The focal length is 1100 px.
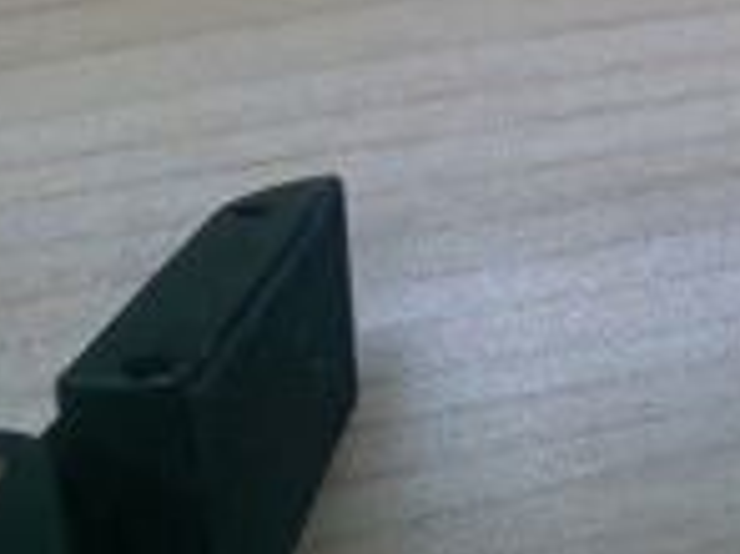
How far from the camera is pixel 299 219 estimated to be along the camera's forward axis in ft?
0.287

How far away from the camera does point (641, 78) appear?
12.5 centimetres

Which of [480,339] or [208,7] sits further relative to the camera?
[208,7]

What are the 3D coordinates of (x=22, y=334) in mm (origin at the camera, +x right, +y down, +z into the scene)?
(-35, 6, 123)

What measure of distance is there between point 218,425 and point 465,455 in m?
0.044

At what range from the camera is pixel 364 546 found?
10.8 cm

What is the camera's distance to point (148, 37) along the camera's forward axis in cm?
13.7

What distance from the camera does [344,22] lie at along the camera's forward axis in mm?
134

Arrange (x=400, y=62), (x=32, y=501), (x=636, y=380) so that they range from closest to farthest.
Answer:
(x=32, y=501) → (x=636, y=380) → (x=400, y=62)

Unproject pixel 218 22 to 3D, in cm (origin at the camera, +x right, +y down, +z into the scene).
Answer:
(-1.8, -3.1, 13.7)

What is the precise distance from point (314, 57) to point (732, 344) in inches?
2.35

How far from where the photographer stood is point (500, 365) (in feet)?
0.372

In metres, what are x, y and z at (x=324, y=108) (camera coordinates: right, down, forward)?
(-0.005, -0.020, 0.130)

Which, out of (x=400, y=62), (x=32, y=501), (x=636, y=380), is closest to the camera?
(x=32, y=501)

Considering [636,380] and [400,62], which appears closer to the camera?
[636,380]

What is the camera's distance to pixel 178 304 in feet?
0.252

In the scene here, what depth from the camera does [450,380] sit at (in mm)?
113

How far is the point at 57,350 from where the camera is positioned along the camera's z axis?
122 millimetres

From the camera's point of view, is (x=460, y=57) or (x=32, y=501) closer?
(x=32, y=501)

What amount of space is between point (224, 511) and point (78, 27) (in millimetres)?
85

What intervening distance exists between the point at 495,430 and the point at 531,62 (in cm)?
4.5
